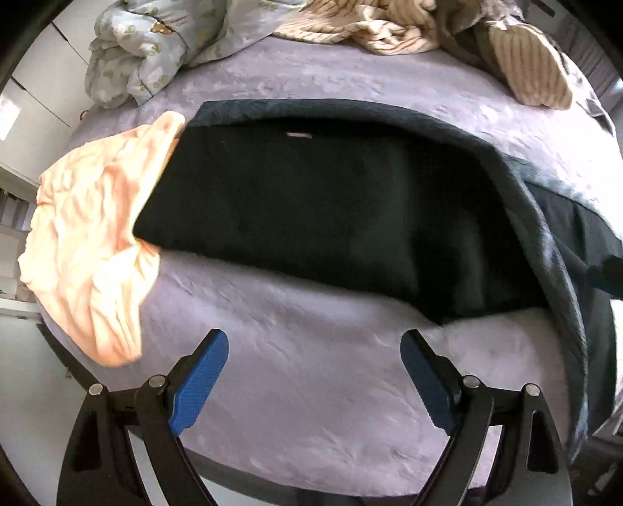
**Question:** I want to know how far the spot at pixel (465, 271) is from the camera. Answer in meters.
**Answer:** 0.187 meters.

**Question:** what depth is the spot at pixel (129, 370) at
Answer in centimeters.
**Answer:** 19.7 centimeters.

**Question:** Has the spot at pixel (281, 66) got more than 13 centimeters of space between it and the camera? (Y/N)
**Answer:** Y.

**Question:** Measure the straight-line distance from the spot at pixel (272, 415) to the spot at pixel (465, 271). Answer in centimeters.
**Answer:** 22.2 centimeters.

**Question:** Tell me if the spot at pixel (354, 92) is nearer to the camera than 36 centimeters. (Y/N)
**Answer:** Y.

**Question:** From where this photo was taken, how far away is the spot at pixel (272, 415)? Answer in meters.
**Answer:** 0.189 meters.

